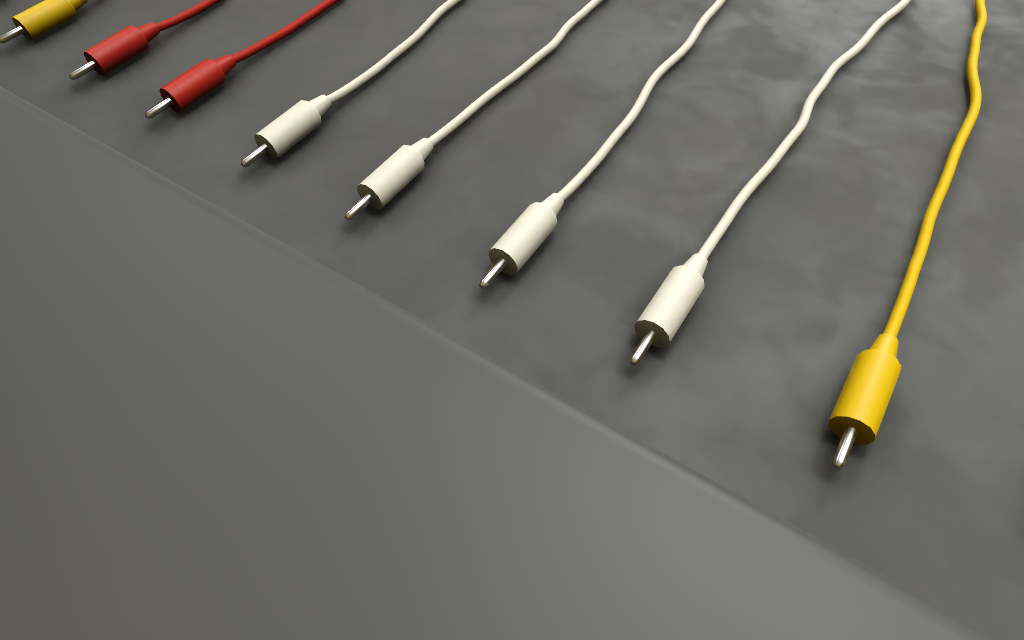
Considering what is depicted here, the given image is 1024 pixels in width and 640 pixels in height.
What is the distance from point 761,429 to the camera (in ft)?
0.650

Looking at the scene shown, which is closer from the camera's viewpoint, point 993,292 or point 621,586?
point 621,586

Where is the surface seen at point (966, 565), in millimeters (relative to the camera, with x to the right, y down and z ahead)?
(123, 66, 172)

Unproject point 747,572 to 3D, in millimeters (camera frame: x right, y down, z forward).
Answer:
(29, 31, 80)

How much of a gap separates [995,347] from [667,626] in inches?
7.74

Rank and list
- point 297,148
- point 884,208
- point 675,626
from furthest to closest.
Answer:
point 297,148, point 884,208, point 675,626

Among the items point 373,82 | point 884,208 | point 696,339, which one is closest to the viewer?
point 696,339

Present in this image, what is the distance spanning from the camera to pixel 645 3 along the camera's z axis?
0.343 metres

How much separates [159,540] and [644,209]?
21.0cm

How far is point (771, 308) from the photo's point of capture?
8.83 inches

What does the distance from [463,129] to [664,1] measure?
0.475 ft

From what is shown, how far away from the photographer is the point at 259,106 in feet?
1.005

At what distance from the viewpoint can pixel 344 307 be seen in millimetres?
107

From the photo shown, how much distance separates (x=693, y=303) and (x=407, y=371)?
14.3 cm

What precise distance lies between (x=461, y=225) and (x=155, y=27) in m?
0.221

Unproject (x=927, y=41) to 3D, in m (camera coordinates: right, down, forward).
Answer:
(0.202, -0.135, 0.311)

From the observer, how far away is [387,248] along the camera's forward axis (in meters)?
0.249

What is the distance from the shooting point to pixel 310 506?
87mm

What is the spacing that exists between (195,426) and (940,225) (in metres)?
0.262

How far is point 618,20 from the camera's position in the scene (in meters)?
0.335

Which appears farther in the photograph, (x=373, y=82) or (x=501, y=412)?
(x=373, y=82)

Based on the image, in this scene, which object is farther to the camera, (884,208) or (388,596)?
(884,208)

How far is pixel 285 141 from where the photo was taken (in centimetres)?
27.8
